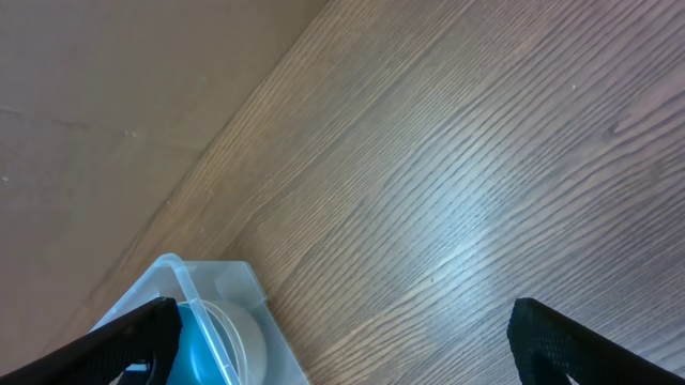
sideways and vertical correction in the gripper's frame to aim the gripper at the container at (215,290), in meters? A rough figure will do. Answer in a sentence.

Aligning the claw with the container at (215,290) in the gripper's frame takes 0.17 meters to the left and 0.25 meters down.

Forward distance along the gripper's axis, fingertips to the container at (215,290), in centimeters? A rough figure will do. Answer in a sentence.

Along where the gripper points, the separation between its tips and the container at (215,290) is 30 centimeters.

